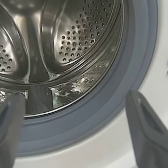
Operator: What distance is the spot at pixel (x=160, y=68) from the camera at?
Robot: 0.324 m from the camera.
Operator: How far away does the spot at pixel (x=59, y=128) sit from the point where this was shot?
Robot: It's 0.361 m away.
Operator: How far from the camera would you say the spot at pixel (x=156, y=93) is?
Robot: Somewhere near 0.339 m.
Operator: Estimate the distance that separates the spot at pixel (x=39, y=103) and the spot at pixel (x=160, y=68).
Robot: Roughly 0.188 m.
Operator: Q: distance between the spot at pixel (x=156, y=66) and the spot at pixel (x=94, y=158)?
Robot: approx 0.168 m
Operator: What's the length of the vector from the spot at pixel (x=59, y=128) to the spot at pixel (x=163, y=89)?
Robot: Approximately 0.149 m.
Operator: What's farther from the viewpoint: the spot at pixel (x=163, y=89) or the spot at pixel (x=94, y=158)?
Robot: The spot at pixel (x=94, y=158) is further away.
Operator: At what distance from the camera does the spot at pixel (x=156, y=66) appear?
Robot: Close to 0.322 m.
